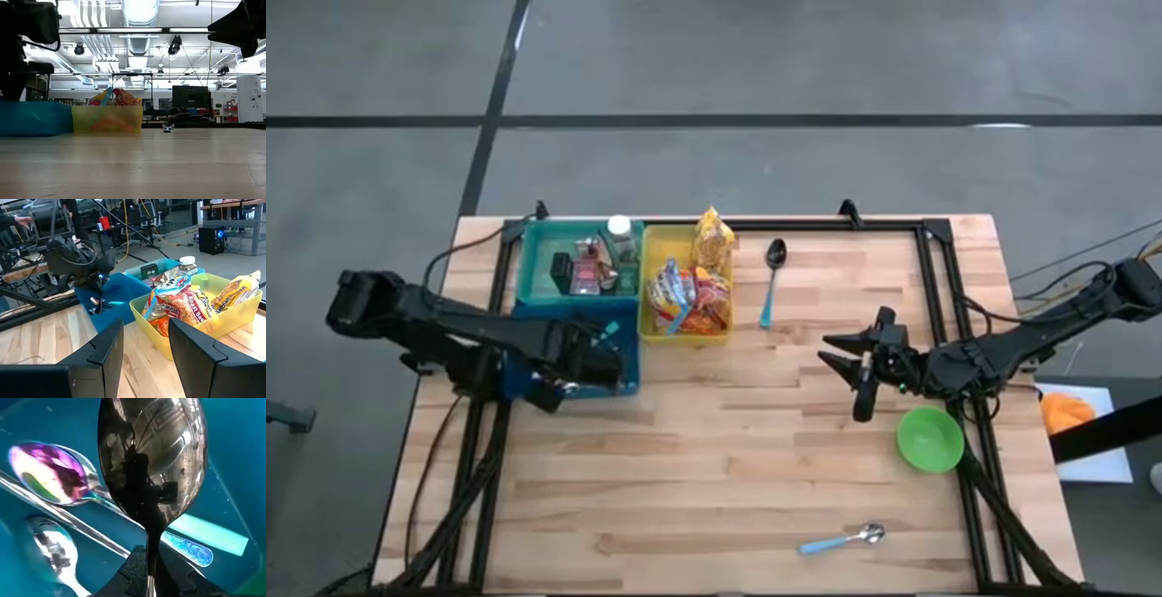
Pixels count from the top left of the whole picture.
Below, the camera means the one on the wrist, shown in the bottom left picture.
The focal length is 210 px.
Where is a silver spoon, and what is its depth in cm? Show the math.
Position in the image: (51, 553)
Edge pixels: (32, 516), (69, 587)
Size in pixels = sqrt((69 - 32)**2 + (587 - 516)**2) = 80 px
Real size ~ 6.0 cm
Distance from the camera = focal length * real size / size in pixels = 210 * 6.0 / 80 = 15.8 cm
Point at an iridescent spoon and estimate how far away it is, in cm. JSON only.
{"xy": [51, 471], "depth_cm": 13.2}
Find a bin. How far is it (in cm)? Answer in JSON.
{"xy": [242, 475], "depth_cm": 17.4}
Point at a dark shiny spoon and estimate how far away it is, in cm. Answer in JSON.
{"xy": [152, 456], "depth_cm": 8.3}
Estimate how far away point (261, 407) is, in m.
0.13
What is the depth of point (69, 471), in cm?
13.6
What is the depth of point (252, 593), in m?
0.19
